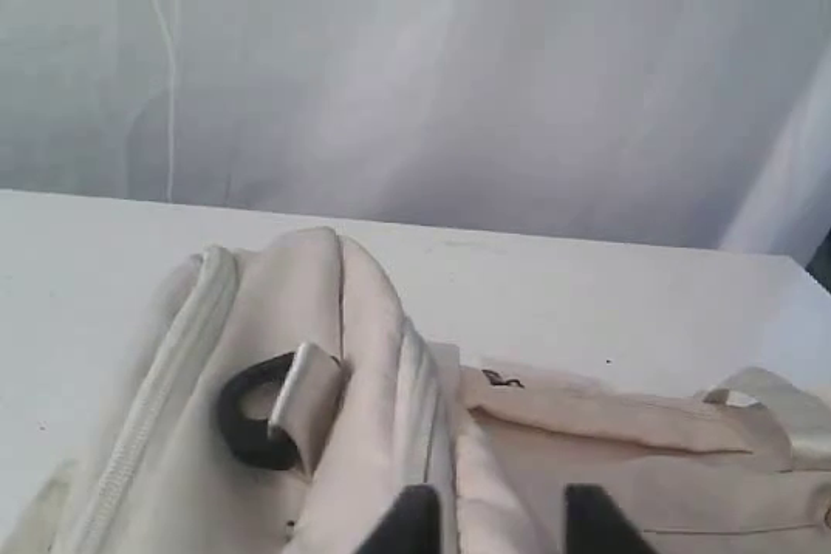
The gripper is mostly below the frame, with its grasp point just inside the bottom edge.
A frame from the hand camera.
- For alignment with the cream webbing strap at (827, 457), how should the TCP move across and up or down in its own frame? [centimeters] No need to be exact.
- The gripper should go 19 centimeters right and 15 centimeters down.
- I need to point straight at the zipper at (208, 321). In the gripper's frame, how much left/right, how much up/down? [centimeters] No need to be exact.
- To center the zipper at (208, 321) on the tool axis, the gripper moves 11 centimeters left and 2 centimeters down.
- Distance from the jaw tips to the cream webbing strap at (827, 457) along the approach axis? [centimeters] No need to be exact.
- Around 29 centimeters forward.
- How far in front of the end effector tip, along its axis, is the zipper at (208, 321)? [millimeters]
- Estimated 162 millimeters.
